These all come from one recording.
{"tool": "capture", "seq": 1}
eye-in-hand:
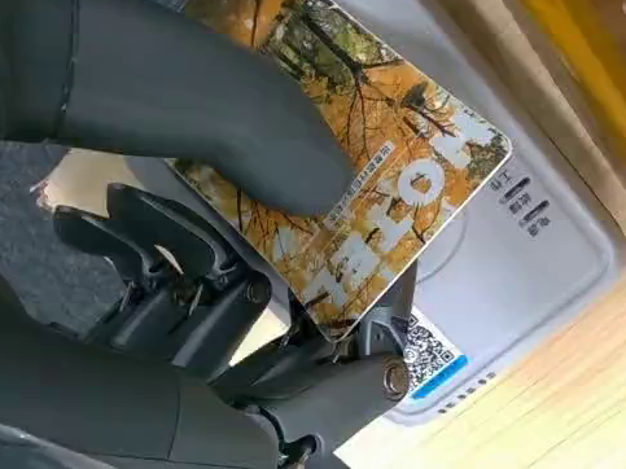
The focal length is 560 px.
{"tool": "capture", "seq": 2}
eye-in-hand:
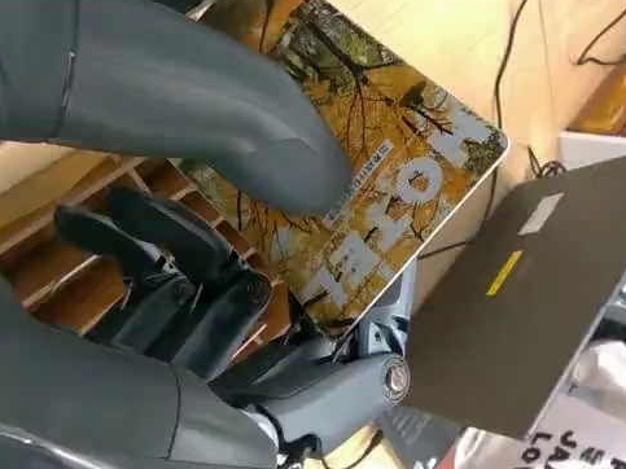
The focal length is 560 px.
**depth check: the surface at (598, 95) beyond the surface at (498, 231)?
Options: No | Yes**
Yes

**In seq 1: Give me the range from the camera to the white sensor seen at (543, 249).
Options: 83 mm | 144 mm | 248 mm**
144 mm

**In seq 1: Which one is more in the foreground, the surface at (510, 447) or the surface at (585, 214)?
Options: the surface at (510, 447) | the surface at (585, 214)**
the surface at (585, 214)

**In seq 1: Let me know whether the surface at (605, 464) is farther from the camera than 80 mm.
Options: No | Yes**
Yes

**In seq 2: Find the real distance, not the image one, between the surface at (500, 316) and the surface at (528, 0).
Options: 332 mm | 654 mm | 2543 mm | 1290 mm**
332 mm

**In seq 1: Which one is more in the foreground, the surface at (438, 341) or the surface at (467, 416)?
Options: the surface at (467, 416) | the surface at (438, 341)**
the surface at (438, 341)

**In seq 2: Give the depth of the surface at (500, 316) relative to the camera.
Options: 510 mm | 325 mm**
510 mm

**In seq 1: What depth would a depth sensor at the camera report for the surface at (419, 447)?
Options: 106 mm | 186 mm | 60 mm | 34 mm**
186 mm

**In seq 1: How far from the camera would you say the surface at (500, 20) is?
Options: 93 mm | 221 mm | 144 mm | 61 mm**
144 mm

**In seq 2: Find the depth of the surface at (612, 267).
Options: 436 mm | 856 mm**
436 mm

